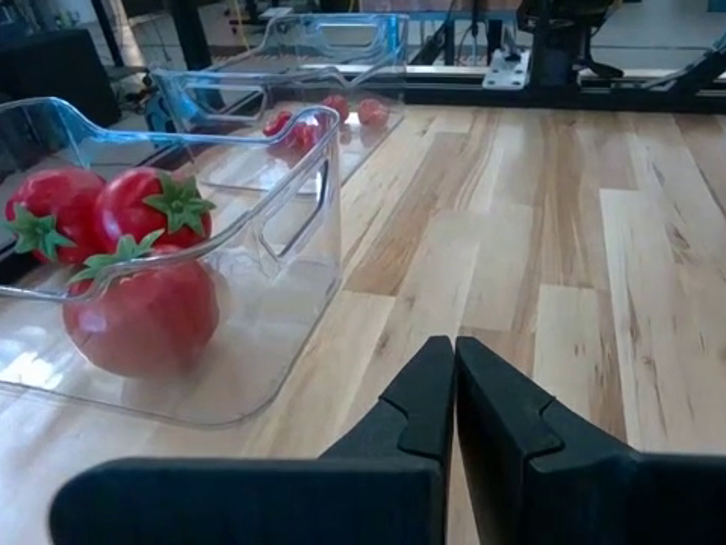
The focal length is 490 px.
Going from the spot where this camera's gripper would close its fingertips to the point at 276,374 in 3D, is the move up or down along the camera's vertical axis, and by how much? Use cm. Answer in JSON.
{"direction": "down", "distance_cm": 3.5}

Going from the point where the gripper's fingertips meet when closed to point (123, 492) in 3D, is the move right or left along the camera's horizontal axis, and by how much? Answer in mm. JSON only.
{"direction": "left", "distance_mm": 38}

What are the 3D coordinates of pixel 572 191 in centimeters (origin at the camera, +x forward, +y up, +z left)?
(39.6, 6.8, -17.6)

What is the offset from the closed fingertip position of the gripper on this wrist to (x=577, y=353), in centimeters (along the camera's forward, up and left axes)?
(14.6, -2.4, -9.5)

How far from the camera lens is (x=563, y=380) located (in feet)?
0.792

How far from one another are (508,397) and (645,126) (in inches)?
20.97

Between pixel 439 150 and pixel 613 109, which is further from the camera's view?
pixel 613 109

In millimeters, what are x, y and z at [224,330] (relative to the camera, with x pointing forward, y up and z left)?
(302, -35, 82)

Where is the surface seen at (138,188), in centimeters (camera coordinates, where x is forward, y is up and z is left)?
(31.5, 5.1, 13.7)

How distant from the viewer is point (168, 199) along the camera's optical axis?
0.320 m

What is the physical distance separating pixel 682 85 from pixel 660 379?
0.424 metres

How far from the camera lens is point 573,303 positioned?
287 millimetres

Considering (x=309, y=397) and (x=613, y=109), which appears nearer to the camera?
(x=309, y=397)

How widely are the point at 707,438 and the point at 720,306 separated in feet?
0.333

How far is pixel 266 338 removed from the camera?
0.960 feet

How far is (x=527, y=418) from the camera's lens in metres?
0.066

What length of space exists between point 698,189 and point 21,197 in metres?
0.496

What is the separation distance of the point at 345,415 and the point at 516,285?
139mm

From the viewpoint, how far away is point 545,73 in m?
0.556

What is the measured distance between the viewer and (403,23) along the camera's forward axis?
1.862ft

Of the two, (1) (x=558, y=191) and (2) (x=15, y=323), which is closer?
(2) (x=15, y=323)

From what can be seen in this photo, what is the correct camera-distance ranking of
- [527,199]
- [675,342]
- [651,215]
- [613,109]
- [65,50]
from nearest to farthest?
1. [675,342]
2. [651,215]
3. [527,199]
4. [613,109]
5. [65,50]

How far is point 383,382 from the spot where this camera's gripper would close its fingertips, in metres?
0.153

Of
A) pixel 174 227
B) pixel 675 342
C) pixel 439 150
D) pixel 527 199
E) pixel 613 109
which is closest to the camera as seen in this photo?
pixel 675 342

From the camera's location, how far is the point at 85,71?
3.287 meters

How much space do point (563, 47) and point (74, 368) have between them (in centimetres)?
55.4

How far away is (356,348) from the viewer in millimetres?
278
